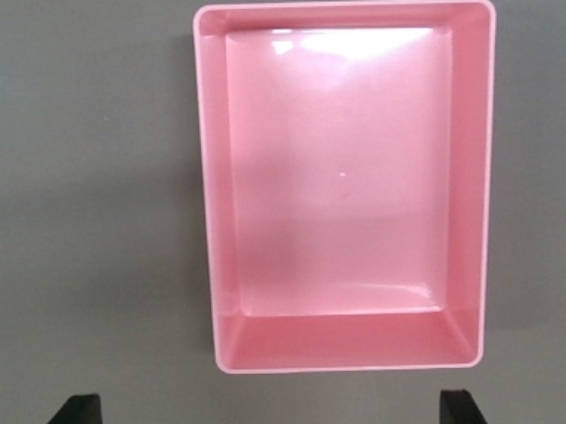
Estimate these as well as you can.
1. At what distance from the camera does the spot at <452, 105> appear, in meters? Number only.
0.549
2. Taking 0.3 m as the threshold, is the spot at <356, 256> beyond it from the camera?
yes
3. I want to know how far the spot at <452, 105> is from the spot at <395, 175>. I need it in meters. Number only.
0.088
4. Looking at this photo, is the spot at <377, 423> farther from the camera than the spot at <467, 305>?
yes
5. Depth of the spot at <395, 175> from the viewer, in meters? Number only.
0.573
6. Please estimate how far the spot at <356, 256> lies from the spot at <377, 423>. I need it in meters. Number only.
0.199
7. Measure the spot at <235, 347> to the spot at <444, 421>, straight line. I need it in meters. Number only.
0.423
